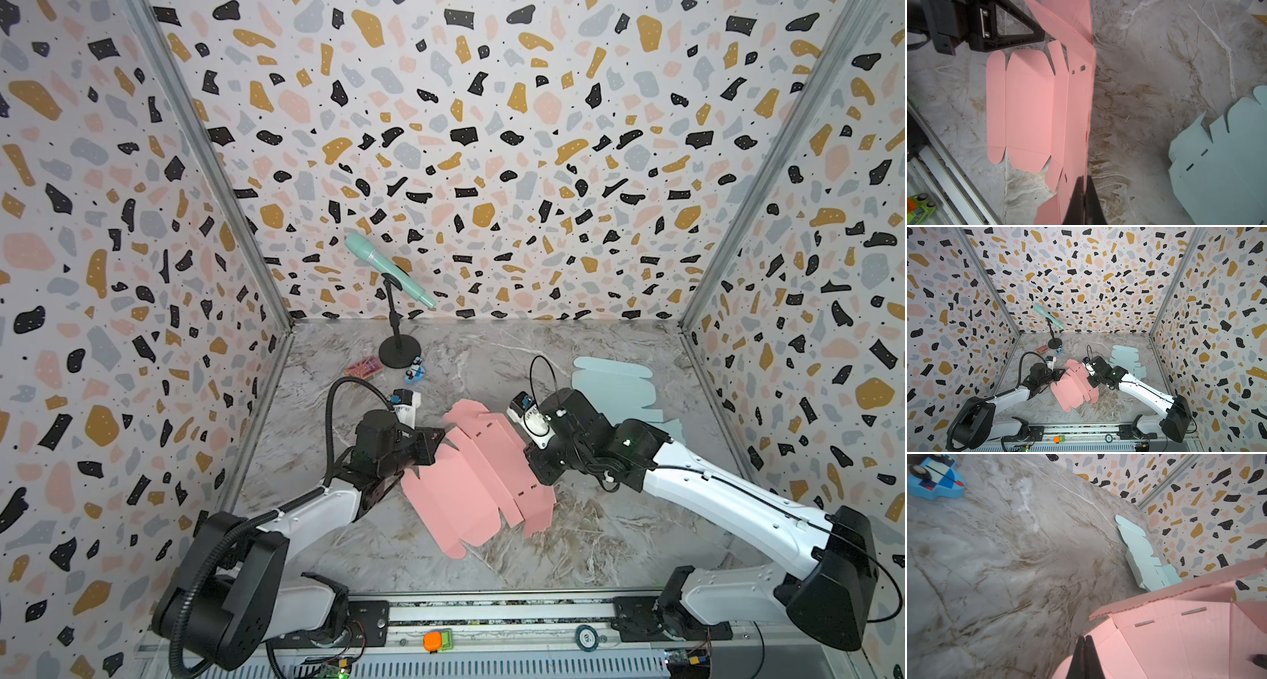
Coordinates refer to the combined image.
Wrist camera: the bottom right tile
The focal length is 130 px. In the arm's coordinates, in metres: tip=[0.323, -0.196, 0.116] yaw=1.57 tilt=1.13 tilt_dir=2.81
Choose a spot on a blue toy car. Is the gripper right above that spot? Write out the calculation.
Blue toy car: pixel (936, 479)
Going straight down, the gripper lands at: (1037, 651)
Error right in the image ≈ -0.170 m
Error up in the image ≈ 0.175 m
Image right, in the arm's axes = (cos(yaw), sin(yaw)) = (cos(1.57), sin(1.57)) = (0.001, 1.000)
Image up, in the arm's axes = (-sin(yaw), cos(yaw)) = (-1.000, 0.001)
Move = error right × image right + error up × image up = -0.170 × (0.001, 1.000) + 0.175 × (-1.000, 0.001) = (-0.175, -0.170) m
New position = tip + move = (0.323, -0.196) + (-0.175, -0.170) = (0.148, -0.366) m
Length of the move = √((-0.175)² + (-0.170)²) = 0.244 m
Lined up (within 0.02 m)? 0.244 ≥ 0.02, so no
